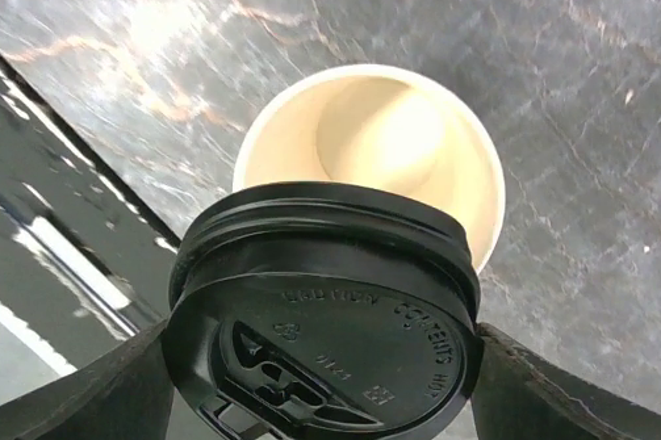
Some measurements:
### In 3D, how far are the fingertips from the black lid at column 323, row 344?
2.1 centimetres

